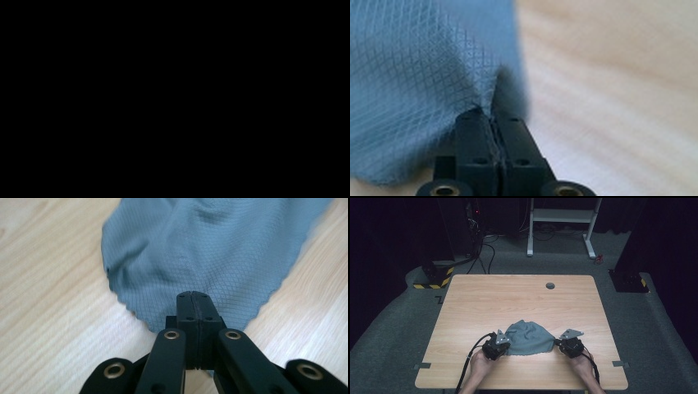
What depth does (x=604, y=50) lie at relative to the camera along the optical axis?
0.539 feet

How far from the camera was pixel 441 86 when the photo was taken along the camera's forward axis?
0.11 m

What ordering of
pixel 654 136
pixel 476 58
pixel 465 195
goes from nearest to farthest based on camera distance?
pixel 465 195 < pixel 476 58 < pixel 654 136

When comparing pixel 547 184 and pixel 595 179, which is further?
pixel 595 179

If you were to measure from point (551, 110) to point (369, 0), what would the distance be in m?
0.08

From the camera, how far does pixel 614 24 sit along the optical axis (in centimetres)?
17.4

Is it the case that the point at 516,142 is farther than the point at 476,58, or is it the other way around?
the point at 476,58

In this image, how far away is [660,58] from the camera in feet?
0.56

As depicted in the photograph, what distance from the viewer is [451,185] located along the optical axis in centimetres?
7.1

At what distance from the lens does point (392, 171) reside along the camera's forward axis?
94 mm

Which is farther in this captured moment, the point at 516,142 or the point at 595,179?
the point at 595,179

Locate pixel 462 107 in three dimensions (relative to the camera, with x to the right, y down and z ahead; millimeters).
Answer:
(-20, 3, 113)

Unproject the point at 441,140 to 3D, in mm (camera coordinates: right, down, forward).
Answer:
(-25, 13, 104)

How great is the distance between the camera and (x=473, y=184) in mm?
76

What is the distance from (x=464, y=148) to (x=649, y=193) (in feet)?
0.27

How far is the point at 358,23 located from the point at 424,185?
0.242 feet

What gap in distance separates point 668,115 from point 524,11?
75mm

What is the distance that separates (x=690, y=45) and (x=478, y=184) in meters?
0.14

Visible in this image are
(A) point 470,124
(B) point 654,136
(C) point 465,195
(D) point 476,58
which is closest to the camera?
(C) point 465,195

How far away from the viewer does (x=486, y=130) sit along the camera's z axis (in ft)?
0.31

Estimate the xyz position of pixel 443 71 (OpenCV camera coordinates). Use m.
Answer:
(-0.027, -0.009, 0.113)

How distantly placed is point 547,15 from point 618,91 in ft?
0.16

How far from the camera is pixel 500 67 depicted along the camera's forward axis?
0.12 m
